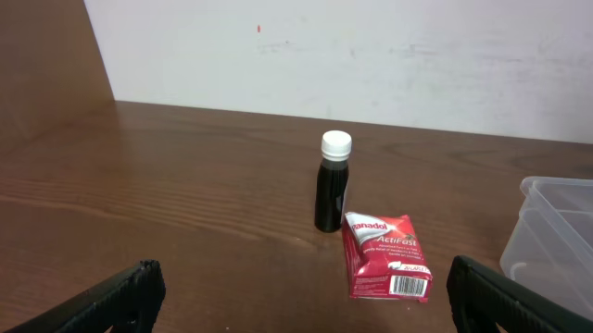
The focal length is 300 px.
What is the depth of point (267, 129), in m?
0.58
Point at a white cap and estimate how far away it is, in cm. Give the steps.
Location: (336, 142)
Edges: (336, 130), (336, 160)
Apparent span = 160 - 130 = 30 px
Real span ≈ 3.1 cm
Distance from the camera = focal length · real span / apparent span = 300 · 3.1 / 30 = 31.0 cm
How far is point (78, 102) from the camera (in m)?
0.62
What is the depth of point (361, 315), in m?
0.26
